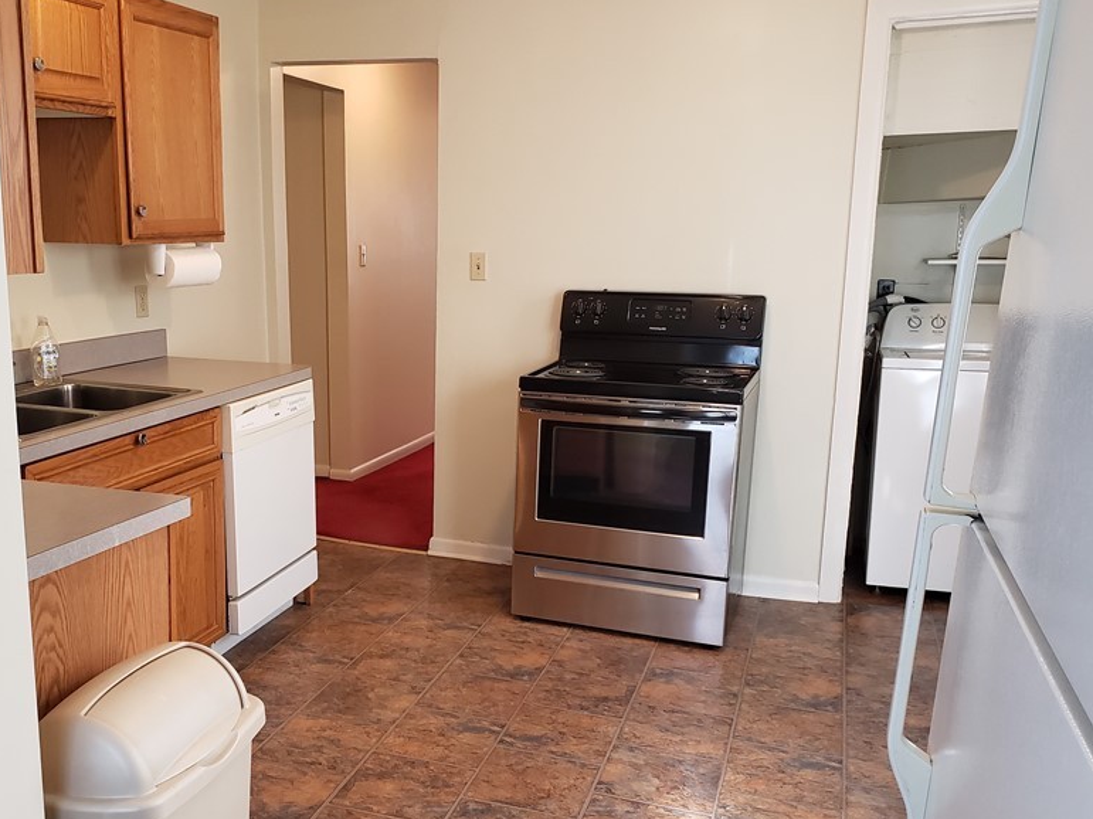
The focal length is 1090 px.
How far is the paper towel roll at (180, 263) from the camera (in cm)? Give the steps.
Endpoints: (147, 264), (222, 264)
Physical size ≈ 25.9 cm
Size in the image = 222 - 147 = 75 px
Depth = focal length · physical size / size in the image = 1090 · 25.9 / 75 = 376.4 cm
